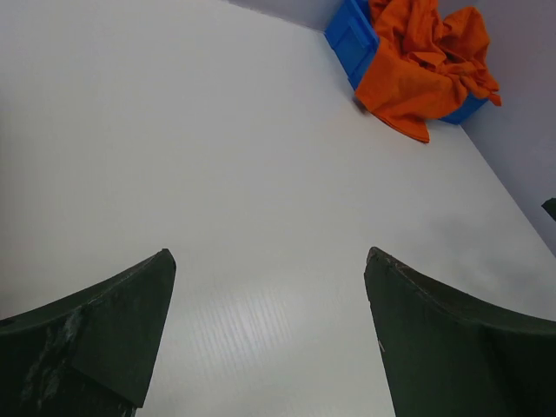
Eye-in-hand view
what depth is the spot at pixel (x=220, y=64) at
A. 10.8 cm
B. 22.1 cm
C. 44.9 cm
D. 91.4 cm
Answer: C
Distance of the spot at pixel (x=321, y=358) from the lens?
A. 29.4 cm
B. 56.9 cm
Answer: A
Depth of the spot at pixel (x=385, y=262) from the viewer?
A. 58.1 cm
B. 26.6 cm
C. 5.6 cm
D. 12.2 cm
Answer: D
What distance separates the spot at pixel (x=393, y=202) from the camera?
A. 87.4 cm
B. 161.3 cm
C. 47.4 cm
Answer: C
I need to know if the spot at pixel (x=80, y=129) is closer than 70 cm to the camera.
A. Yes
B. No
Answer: A
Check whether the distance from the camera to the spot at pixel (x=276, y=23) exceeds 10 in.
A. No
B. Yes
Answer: B
